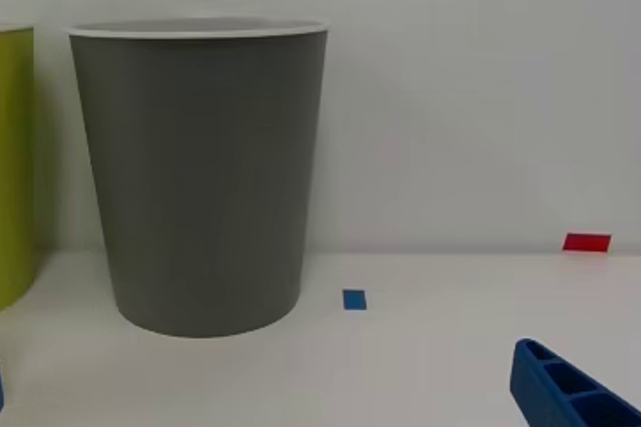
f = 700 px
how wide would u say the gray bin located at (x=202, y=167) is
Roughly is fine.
166 mm

